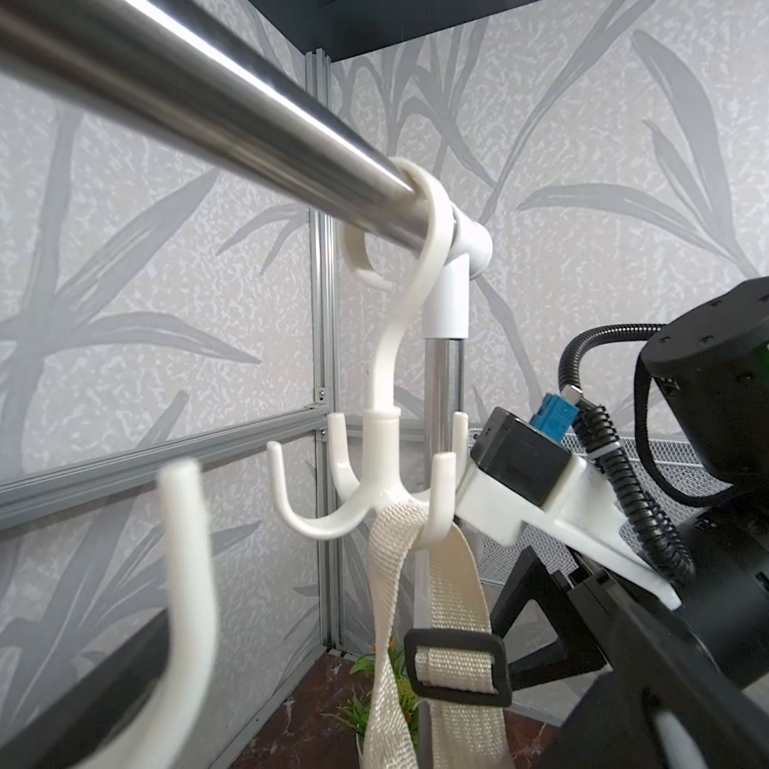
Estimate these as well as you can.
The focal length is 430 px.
What is the projected distance from the fingertips to the white hook at (x=374, y=466) along the approach direction? Measure in mm. Return JSON.
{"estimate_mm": 68}
distance left right from fingers to the white hook at (x=374, y=466)? Measure in mm. Return JSON. Use signs: + is right.
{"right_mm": -10}
